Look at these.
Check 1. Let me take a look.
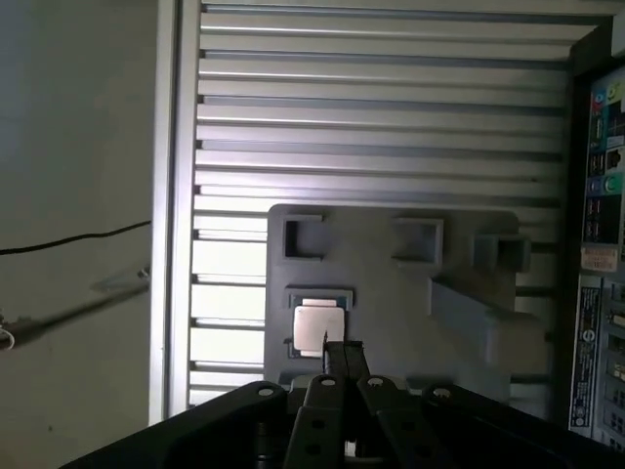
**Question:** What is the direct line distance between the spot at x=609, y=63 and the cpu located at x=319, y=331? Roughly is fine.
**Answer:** It comes to 301 millimetres.

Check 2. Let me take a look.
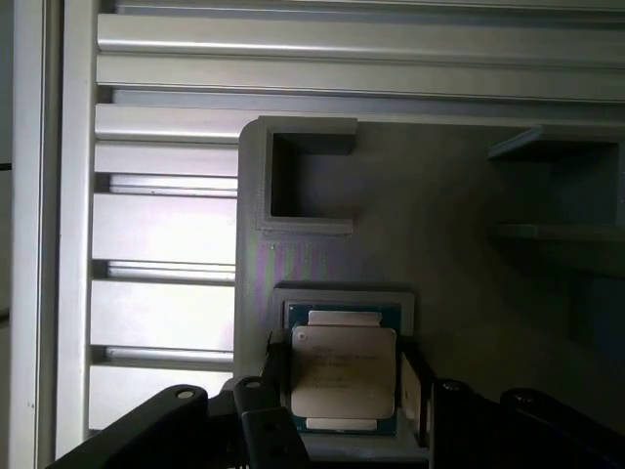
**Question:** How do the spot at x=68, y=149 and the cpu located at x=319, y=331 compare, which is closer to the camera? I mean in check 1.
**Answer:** The cpu located at x=319, y=331 is closer to the camera.

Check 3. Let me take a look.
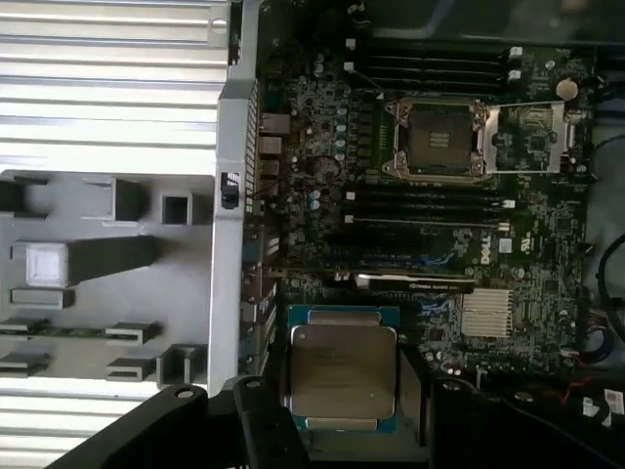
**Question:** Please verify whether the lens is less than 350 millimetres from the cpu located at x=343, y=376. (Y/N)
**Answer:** Y

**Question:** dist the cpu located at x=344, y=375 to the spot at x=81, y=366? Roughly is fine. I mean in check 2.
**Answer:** Around 122 millimetres.

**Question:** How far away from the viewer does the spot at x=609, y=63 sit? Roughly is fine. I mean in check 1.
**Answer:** Somewhere near 284 millimetres.

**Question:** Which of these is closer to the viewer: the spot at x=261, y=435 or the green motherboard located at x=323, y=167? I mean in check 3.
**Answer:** The spot at x=261, y=435 sits closer.

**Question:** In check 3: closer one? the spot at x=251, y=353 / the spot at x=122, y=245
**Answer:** The spot at x=251, y=353, I think.

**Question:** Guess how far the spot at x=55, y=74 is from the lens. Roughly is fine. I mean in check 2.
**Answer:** Its depth is about 174 millimetres.

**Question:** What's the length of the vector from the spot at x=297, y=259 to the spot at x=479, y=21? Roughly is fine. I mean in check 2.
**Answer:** Roughly 133 millimetres in a straight line.

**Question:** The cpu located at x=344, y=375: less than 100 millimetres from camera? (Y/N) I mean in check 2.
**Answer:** N

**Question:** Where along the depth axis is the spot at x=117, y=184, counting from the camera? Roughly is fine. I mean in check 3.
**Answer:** Depth: 344 millimetres.

